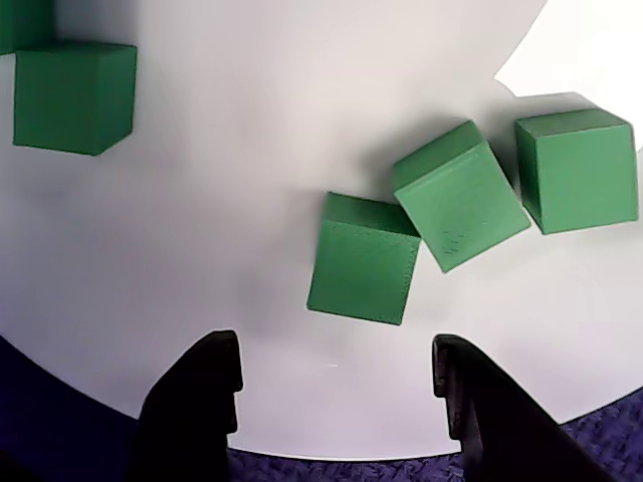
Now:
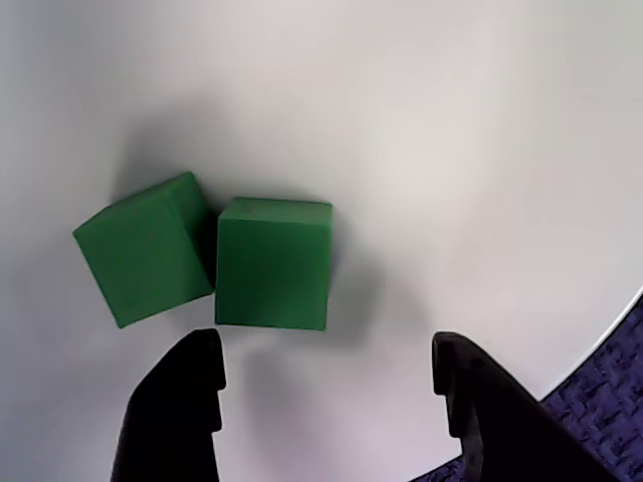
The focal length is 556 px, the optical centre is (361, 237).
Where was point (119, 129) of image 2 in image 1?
[400, 61]
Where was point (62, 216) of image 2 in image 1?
[350, 160]
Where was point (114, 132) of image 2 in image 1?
[395, 65]
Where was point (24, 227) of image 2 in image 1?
[299, 183]
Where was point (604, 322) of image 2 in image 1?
out of view
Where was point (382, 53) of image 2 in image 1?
out of view
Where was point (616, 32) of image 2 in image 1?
out of view
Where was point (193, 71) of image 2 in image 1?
out of view
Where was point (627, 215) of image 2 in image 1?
out of view
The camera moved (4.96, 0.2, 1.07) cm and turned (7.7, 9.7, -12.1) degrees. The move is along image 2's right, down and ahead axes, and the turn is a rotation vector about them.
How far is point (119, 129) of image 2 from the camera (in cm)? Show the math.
Same point in image 1: (400, 61)
Lens distortion: too large to triangulate
Depth by eye: about 11.2 cm
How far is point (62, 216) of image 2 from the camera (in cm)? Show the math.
Same point in image 1: (350, 160)
Lens distortion: too large to triangulate
Depth by eye: about 11.3 cm
